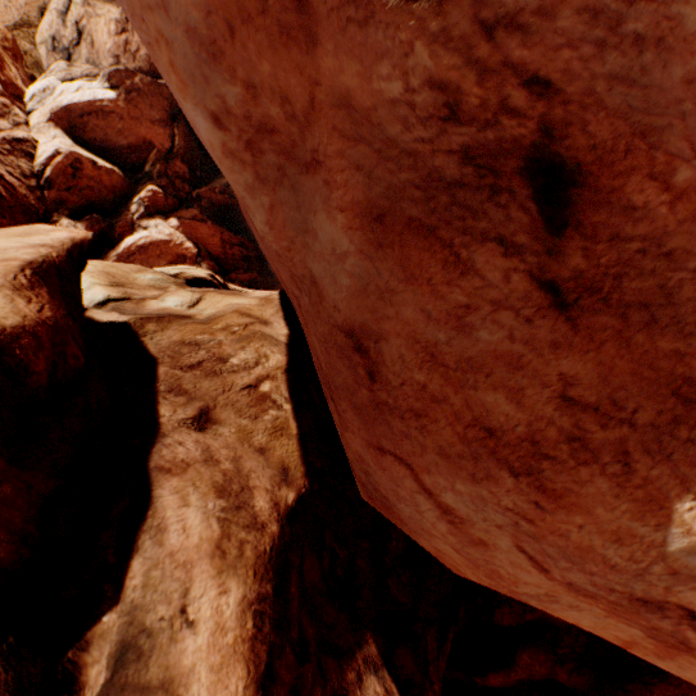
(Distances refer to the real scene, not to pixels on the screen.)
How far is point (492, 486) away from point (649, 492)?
43.4 inches

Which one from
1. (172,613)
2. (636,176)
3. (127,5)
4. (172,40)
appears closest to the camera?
(636,176)

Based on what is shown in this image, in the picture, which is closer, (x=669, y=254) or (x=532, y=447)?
(x=669, y=254)

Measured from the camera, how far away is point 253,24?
290 centimetres

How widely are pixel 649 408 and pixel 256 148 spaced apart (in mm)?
3798

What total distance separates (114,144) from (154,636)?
2260cm

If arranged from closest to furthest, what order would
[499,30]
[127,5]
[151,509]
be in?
[499,30], [127,5], [151,509]

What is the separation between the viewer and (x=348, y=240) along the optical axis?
3.61 metres

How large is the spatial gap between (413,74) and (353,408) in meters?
2.90

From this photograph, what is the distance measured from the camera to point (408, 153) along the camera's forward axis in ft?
9.60

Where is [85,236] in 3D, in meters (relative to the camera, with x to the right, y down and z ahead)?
(-3.90, -1.63, 6.30)

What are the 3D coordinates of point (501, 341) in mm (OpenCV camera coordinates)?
(1179, -39, 3119)

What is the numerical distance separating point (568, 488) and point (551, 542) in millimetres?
561

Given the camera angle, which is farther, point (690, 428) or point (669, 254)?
point (690, 428)

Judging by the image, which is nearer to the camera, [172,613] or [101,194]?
[172,613]

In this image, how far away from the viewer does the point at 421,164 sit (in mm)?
2934

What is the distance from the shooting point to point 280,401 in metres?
6.86

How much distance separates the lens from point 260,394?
6.87 meters

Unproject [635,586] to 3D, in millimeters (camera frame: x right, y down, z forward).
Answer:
(2256, 1880, 3065)

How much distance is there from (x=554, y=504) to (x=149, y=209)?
21.7 meters

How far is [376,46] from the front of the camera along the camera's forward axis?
7.68 ft

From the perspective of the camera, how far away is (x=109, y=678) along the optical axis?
12.9ft

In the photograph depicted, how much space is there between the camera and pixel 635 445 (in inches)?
108
